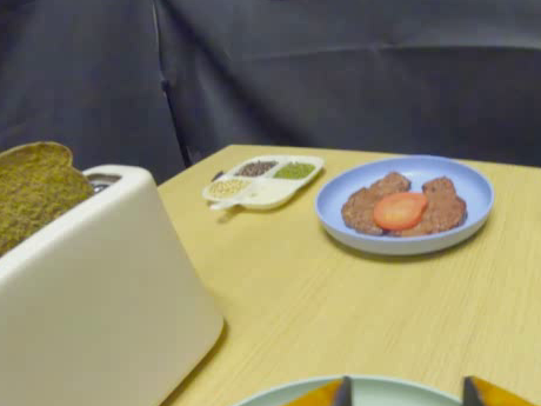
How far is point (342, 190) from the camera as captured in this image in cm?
48.8

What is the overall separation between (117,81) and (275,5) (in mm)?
431

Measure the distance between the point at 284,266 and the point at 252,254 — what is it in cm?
5.1

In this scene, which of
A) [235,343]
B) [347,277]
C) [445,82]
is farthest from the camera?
[445,82]

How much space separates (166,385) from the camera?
0.816 ft

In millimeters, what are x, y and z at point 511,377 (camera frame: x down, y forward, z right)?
(140, 194, 153)

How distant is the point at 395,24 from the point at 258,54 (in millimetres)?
312

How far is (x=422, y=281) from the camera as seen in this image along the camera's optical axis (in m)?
0.314

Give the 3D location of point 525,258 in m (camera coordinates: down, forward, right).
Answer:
(0.061, 0.296, 0.236)

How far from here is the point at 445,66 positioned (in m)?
0.579

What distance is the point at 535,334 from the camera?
8.51 inches

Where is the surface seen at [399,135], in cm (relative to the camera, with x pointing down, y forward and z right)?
(-15.1, 69.3, 24.2)

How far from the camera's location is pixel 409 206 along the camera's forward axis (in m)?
0.392

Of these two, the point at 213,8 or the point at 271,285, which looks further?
the point at 213,8

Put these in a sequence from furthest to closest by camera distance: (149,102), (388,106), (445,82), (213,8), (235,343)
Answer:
(149,102), (213,8), (388,106), (445,82), (235,343)

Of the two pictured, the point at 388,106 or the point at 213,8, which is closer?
the point at 388,106

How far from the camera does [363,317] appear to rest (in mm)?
297

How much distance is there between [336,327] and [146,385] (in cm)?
16.7

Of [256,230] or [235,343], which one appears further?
[256,230]

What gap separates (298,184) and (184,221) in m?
0.181

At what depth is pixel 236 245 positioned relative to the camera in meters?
0.459

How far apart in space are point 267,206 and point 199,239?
105 millimetres

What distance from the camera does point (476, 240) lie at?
1.131ft
